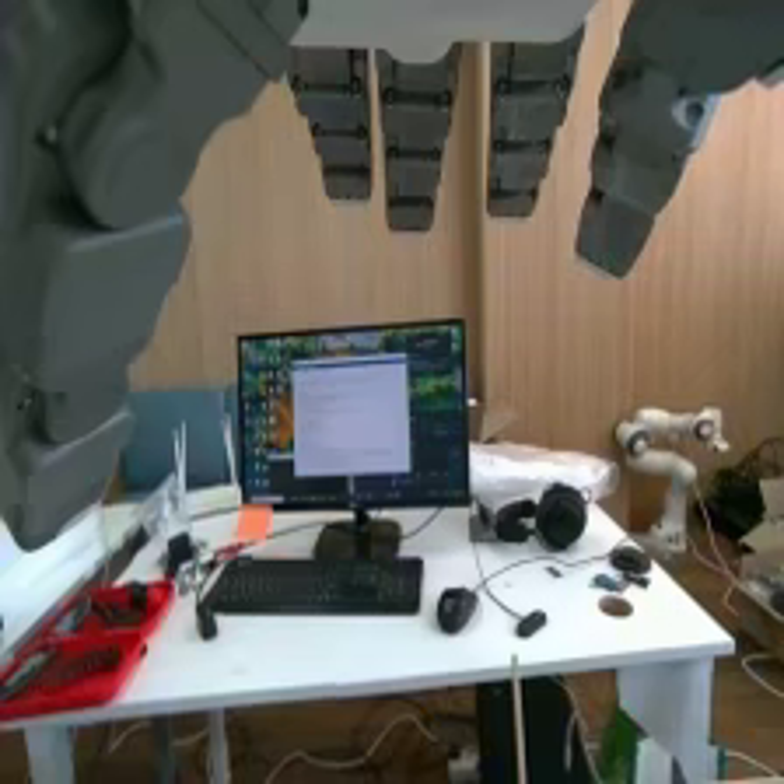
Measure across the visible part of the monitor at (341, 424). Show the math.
True size ≈ 53.6 cm
Edges: (243, 430), (467, 418)
Apparent size = √((467 - 243)² + (430 - 418)²) = 224 px
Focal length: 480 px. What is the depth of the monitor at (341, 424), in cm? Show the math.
Distance = focal length × true size / apparent size = 480 × 53.6 / 224 = 114.9 cm
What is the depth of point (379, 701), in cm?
182.0
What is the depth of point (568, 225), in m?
2.596
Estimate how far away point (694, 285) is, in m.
2.802
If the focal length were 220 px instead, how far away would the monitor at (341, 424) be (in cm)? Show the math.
Distance = focal length × true size / apparent size = 220 × 53.6 / 224 = 52.6 cm
